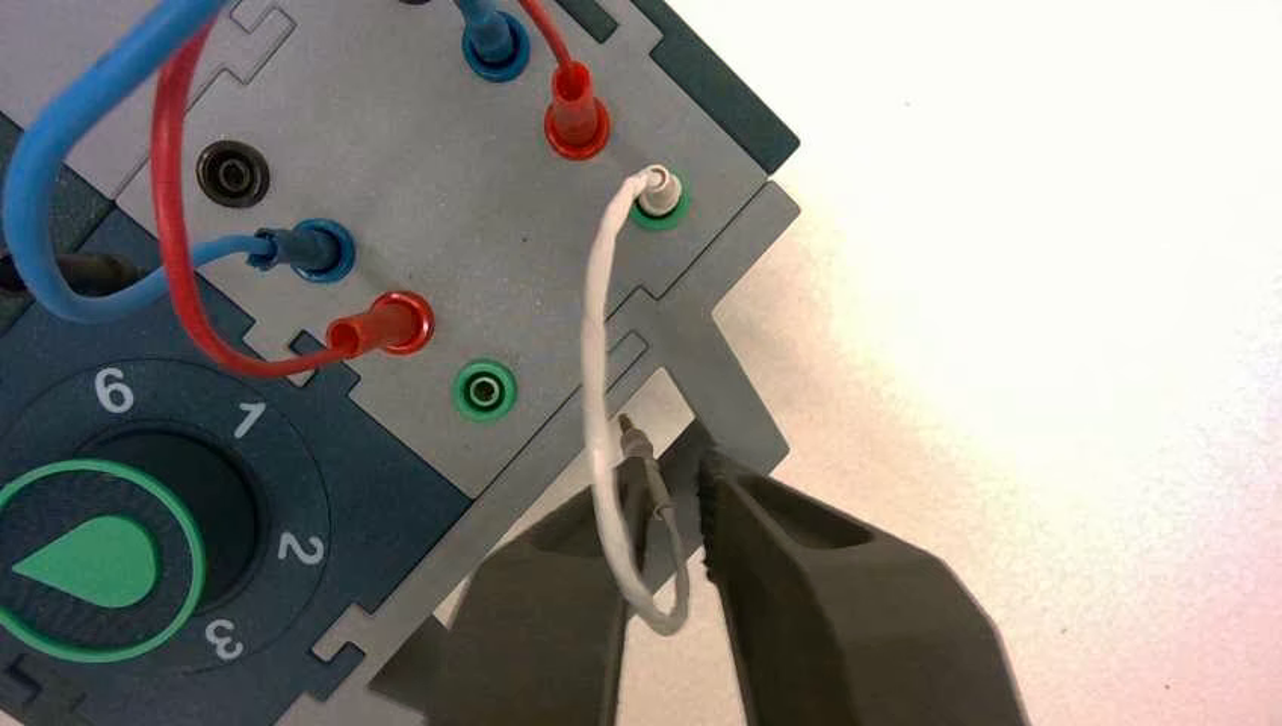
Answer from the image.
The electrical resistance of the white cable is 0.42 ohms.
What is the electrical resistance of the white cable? The white cable has a resistance of 0.42 ohms.
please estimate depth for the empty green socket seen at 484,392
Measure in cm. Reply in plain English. Looks like 14.5 centimetres.
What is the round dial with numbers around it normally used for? Selecting a setting
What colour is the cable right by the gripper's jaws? White
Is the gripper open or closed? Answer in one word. Open
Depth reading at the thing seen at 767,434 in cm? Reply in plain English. Maybe 15.0 centimetres.
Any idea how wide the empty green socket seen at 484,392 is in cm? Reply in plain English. About 1.4 centimetres across.
